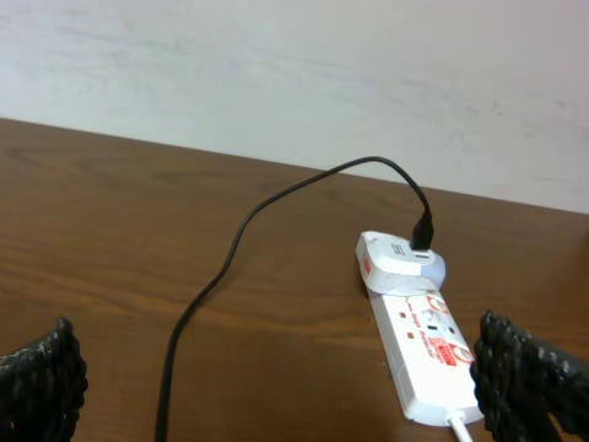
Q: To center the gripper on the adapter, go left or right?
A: right
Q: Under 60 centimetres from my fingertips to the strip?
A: yes
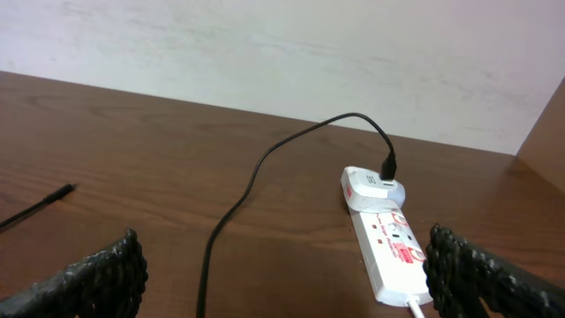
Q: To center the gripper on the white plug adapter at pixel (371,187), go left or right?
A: right
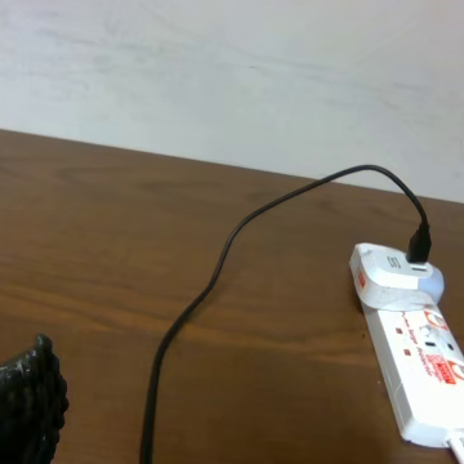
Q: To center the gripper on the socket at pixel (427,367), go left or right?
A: right
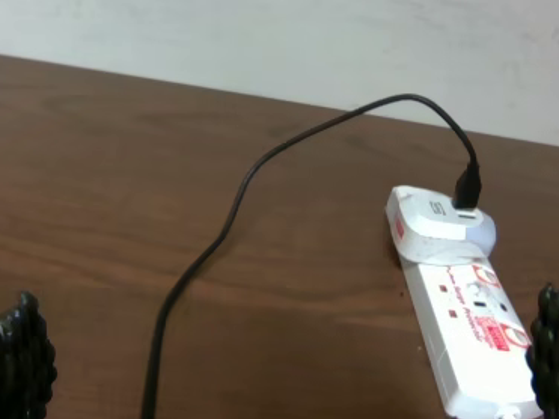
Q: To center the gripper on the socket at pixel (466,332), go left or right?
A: right
